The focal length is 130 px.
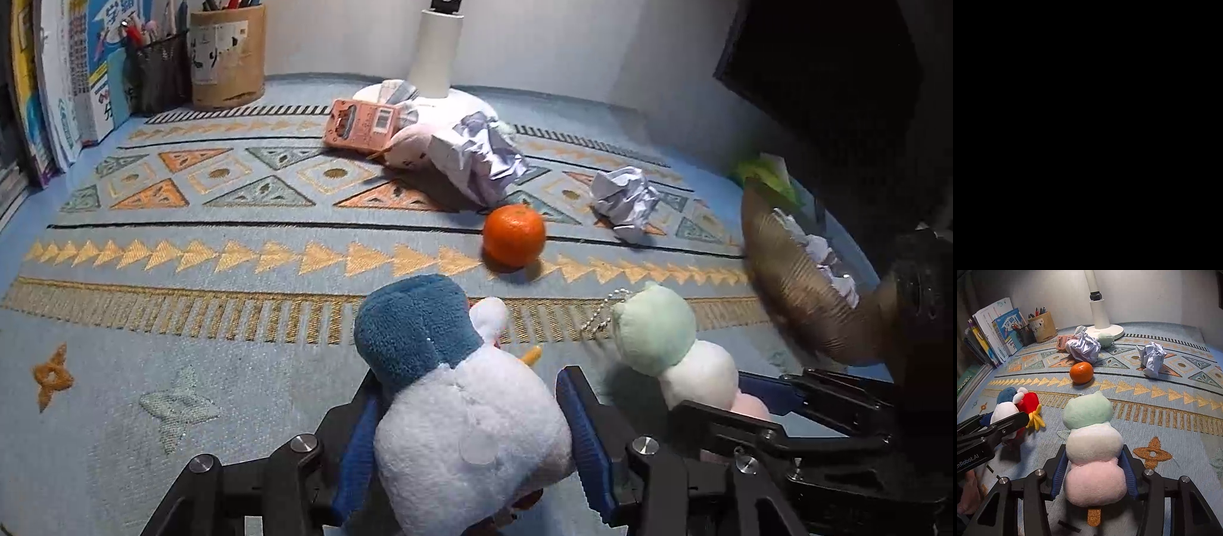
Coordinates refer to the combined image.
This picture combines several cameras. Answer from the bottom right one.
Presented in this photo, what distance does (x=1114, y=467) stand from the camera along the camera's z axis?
88 millimetres

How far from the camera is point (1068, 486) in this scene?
3.16 inches

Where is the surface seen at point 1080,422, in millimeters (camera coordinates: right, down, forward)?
(-9, 18, 121)

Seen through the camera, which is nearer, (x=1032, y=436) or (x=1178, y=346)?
(x=1032, y=436)

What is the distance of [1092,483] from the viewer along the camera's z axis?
0.08 m

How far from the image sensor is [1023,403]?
161 millimetres

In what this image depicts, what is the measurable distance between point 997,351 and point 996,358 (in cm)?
3.5

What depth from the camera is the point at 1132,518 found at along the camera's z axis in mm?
79

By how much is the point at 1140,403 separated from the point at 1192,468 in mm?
110

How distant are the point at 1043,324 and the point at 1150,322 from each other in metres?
0.39

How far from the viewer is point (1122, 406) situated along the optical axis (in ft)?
0.56

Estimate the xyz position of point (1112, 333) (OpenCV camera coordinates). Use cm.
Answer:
(6.1, -19.8, 31.9)

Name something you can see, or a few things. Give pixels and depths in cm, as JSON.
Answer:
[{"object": "bird", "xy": [1006, 409], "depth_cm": 13.5}]

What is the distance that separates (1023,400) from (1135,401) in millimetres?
157

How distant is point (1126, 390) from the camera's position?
18.9 centimetres

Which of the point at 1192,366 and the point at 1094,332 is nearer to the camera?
the point at 1192,366

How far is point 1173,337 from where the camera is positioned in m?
0.30

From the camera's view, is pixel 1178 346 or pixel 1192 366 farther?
pixel 1178 346
